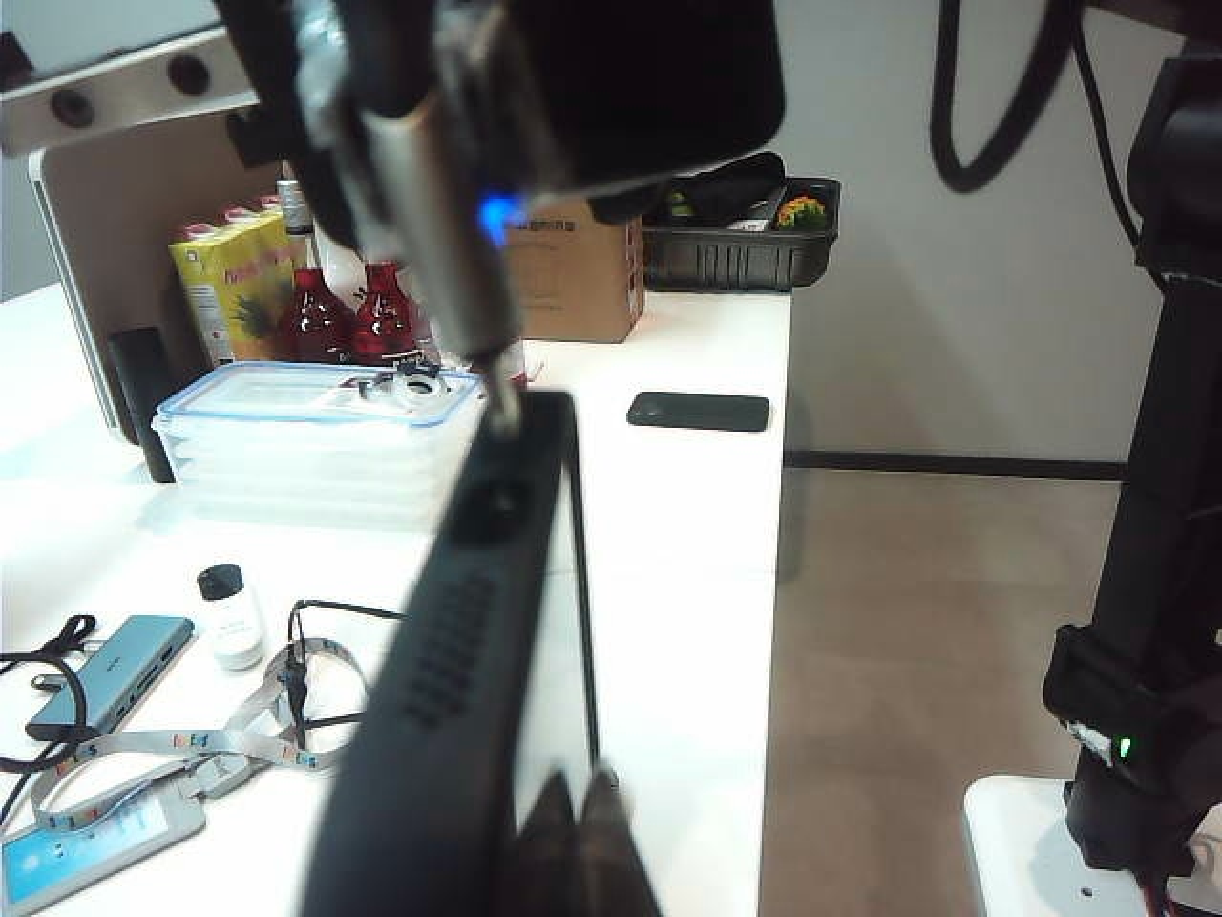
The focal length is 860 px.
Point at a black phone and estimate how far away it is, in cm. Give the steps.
Location: (655, 409)
Edges: (631, 408), (768, 415)
Size in pixels = sqrt((768 - 631)^2 + (415 - 408)^2) = 137 px
Actual size: about 16.2 cm
Distance from the camera = focal length * actual size / size in pixels = 860 * 16.2 / 137 = 101.7 cm
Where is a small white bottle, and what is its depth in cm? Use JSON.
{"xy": [235, 621], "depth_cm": 66.6}
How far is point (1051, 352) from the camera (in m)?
2.110
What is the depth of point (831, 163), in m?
2.008
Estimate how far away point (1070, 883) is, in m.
0.466
